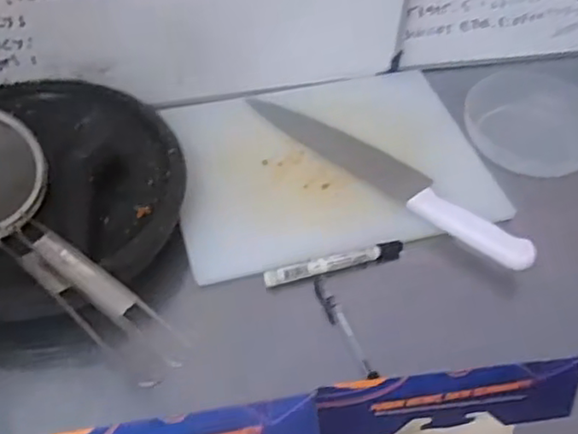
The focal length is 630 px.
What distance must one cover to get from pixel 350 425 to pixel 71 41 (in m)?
0.519

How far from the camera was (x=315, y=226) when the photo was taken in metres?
0.659

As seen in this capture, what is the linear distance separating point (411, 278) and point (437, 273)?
27mm

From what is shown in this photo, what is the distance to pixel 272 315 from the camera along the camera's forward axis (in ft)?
1.982

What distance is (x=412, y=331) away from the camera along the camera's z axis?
619 millimetres

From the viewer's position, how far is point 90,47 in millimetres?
703

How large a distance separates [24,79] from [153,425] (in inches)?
19.13

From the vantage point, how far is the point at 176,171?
25.06 inches

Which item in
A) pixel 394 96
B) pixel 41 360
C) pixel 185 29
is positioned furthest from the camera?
pixel 394 96

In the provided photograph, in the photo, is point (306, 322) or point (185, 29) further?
point (185, 29)

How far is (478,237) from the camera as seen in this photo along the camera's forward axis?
2.069 feet

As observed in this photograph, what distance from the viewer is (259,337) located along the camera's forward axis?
0.597 m

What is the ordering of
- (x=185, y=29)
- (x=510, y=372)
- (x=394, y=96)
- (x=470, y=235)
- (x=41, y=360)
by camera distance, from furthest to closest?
(x=394, y=96)
(x=185, y=29)
(x=470, y=235)
(x=41, y=360)
(x=510, y=372)

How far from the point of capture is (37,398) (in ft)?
1.800

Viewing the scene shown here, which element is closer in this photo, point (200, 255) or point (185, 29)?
point (200, 255)

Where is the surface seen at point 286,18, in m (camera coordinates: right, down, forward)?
(-0.003, -0.231, 0.735)

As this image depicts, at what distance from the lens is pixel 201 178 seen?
679mm

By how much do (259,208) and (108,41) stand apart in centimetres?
25.9

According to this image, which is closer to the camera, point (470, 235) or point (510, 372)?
point (510, 372)

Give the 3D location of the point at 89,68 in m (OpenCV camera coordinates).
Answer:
(-0.231, -0.171, 0.721)

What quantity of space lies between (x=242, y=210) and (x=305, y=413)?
12.14 inches

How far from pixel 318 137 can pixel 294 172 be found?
6.5cm

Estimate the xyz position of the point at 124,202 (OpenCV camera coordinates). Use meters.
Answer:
(-0.160, -0.014, 0.606)
